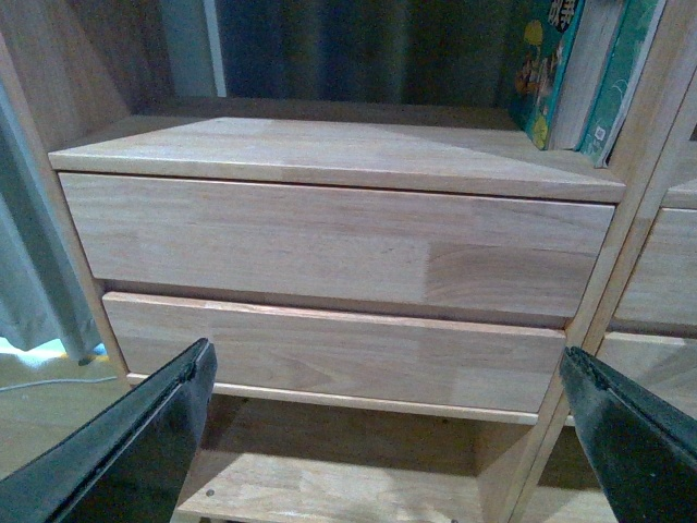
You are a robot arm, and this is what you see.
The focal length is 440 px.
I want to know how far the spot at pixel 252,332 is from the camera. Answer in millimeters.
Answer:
522 mm
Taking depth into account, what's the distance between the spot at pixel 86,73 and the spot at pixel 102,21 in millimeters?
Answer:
73 mm
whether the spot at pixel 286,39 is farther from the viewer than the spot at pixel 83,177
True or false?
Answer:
true
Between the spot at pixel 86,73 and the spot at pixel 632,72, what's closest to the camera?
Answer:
the spot at pixel 632,72
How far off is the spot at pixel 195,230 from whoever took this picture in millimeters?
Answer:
457 mm
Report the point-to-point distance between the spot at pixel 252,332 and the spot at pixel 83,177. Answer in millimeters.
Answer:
245 mm
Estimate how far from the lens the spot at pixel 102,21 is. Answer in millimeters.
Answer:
509 mm
